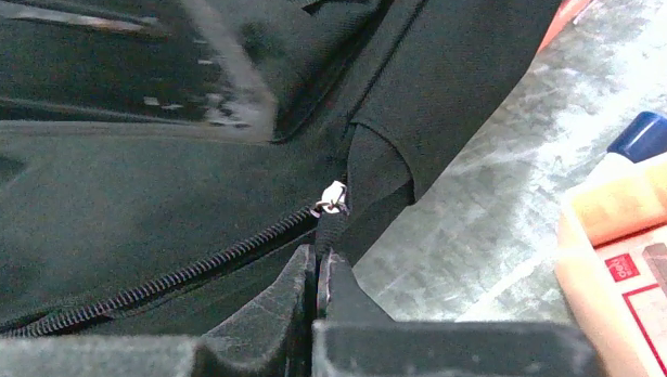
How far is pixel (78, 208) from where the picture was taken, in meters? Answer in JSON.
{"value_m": 0.208}
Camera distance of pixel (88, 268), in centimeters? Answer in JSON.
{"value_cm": 19.6}
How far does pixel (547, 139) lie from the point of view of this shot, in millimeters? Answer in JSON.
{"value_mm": 242}
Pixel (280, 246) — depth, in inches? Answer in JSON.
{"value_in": 7.1}
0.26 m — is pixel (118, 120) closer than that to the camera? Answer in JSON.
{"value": true}
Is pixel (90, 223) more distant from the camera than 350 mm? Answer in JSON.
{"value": false}
